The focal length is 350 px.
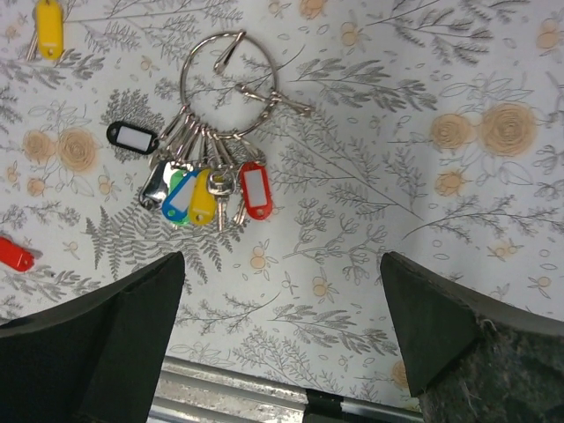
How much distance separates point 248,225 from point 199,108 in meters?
0.11

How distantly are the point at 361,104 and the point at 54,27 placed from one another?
0.27m

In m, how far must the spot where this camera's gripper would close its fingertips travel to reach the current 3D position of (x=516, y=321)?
0.09

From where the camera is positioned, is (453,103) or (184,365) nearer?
(453,103)

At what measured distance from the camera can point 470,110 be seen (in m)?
0.26

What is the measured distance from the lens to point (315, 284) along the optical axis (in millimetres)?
294

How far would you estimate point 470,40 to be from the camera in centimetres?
25.0

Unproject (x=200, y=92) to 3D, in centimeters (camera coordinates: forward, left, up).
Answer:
(28.6, 7.0, 10.2)

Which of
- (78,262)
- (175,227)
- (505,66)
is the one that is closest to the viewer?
(505,66)

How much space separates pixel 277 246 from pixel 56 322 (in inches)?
8.85

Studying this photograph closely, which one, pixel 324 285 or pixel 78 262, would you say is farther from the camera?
pixel 78 262

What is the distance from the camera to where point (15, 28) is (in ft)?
0.99

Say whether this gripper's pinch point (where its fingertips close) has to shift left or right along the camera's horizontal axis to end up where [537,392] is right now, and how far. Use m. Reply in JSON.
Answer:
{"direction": "right", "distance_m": 0.045}

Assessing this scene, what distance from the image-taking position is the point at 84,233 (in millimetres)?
322

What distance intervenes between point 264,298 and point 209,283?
5.2cm

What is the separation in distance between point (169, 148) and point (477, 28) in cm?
25.4

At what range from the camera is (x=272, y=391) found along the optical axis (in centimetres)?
31.5

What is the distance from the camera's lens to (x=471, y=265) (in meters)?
0.27

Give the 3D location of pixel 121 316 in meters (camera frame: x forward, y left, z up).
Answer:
(0.092, 0.044, -0.027)

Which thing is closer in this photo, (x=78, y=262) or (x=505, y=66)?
(x=505, y=66)

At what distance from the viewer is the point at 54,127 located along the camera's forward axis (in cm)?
31.1

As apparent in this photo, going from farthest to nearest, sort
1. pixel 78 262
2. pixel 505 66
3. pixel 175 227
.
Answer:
pixel 78 262
pixel 175 227
pixel 505 66

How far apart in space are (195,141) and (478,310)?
0.26 meters

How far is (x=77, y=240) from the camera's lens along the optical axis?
324mm

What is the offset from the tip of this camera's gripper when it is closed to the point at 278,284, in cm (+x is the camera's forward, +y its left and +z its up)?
(15.0, 0.5, -4.1)

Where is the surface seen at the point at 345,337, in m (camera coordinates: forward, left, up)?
(0.297, -0.052, -0.106)

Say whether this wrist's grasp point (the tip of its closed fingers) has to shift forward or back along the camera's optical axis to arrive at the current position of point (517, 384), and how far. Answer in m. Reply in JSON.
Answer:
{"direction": "back", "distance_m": 0.086}
